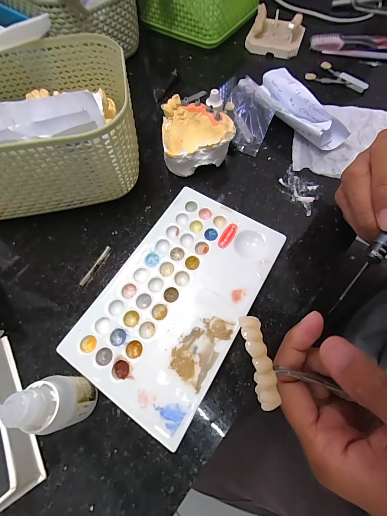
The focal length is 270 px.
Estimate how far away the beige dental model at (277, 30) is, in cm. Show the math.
Opposite edges: (251, 26), (302, 40)
Actual size ~ 6.6 cm
Apparent size = sqrt((302 - 251)**2 + (40 - 26)**2) = 53 px
Depth = focal length * actual size / apparent size = 270 * 6.6 / 53 = 33.6 cm
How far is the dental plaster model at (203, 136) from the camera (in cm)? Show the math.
Opposite edges: (177, 94), (177, 176)
Actual size ~ 7.5 cm
Apparent size = 176 - 94 = 82 px
Depth = focal length * actual size / apparent size = 270 * 7.5 / 82 = 24.7 cm
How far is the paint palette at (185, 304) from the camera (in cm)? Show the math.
Opposite edges: (219, 202), (114, 404)
Actual size ~ 16.4 cm
Apparent size = sqrt((219 - 114)**2 + (404 - 202)**2) = 228 px
Depth = focal length * actual size / apparent size = 270 * 16.4 / 228 = 19.4 cm
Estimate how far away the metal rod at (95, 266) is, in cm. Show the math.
Opposite edges: (111, 247), (80, 287)
Actual size ~ 3.9 cm
Apparent size = sqrt((111 - 80)**2 + (287 - 247)**2) = 51 px
Depth = focal length * actual size / apparent size = 270 * 3.9 / 51 = 20.6 cm
